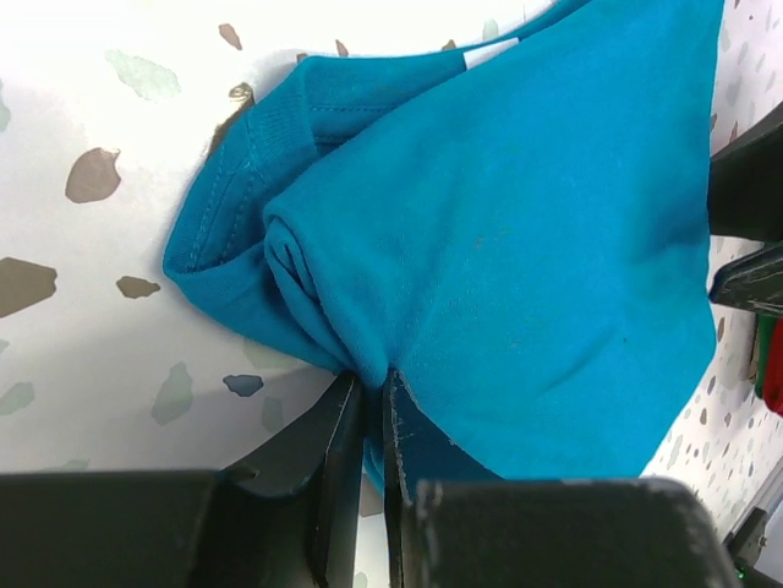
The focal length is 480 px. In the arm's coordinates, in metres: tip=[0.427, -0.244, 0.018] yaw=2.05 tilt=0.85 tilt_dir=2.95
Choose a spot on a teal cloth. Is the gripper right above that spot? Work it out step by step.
Teal cloth: at (487, 232)
Spot straight below the gripper: (373, 376)
Gap right in the image ≈ 0.044 m
Gap up in the image ≈ 0.044 m
Image right, in the arm's axes = (cos(yaw), sin(yaw)) = (cos(2.05), sin(2.05)) = (-0.461, 0.887)
Image up, in the arm's axes = (-sin(yaw), cos(yaw)) = (-0.887, -0.461)
Move = gap right · image right + gap up · image up = 0.044 · (-0.461, 0.887) + 0.044 · (-0.887, -0.461) = (-0.059, 0.019) m
Target = tip + move = (0.427, -0.244) + (-0.059, 0.019) = (0.368, -0.225) m
Length of the move = √((-0.059)² + 0.019²) = 0.062 m
Lined up (within 0.02 m)? 0.062 ≥ 0.02, so no
